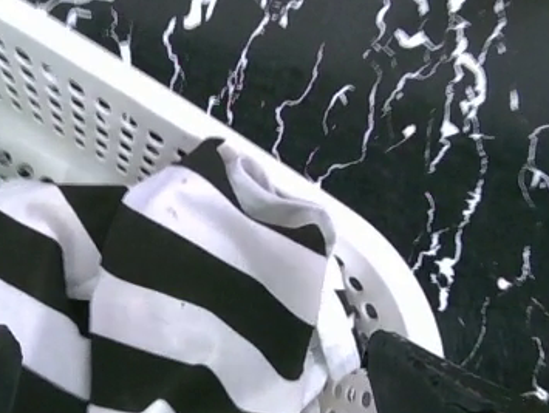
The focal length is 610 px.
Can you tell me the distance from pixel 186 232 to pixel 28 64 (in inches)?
3.98

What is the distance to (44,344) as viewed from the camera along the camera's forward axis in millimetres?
167

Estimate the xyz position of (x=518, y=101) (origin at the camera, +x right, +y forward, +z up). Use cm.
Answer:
(12.5, 33.3, 5.3)

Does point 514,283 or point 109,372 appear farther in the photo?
point 514,283

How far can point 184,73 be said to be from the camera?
0.301m

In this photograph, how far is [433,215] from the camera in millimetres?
313

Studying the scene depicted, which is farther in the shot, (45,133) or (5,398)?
(45,133)

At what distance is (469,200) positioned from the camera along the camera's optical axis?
318 mm

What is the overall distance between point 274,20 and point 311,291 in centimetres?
18.5

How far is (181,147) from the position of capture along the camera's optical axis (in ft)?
0.717

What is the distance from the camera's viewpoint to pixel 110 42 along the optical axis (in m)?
0.297

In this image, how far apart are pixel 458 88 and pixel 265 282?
0.656ft

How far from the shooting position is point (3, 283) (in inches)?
7.01

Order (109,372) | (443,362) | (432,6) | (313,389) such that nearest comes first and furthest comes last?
(443,362) < (109,372) < (313,389) < (432,6)

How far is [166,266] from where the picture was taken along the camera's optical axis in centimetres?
17.2

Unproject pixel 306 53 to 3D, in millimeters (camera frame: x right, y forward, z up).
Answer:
(15, 315, 76)

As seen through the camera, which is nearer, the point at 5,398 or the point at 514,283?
the point at 5,398

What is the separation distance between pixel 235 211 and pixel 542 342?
21.3 cm

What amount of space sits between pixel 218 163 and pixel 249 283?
3.7 centimetres

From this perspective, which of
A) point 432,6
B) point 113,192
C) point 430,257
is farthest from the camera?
point 432,6

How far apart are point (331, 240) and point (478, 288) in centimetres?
14.2

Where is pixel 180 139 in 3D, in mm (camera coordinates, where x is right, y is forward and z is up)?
(-34, 214, 23)

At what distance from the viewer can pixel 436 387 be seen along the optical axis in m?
0.111
